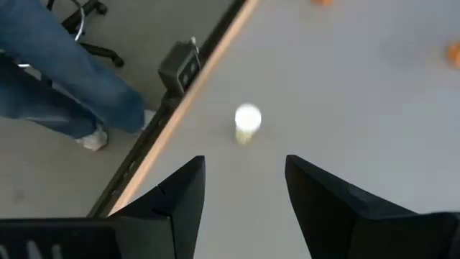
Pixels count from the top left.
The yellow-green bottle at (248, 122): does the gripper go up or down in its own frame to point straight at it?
down
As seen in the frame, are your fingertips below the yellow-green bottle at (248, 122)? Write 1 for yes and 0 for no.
1
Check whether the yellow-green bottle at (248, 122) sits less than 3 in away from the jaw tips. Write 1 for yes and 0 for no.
0
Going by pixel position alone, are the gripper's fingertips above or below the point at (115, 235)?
above
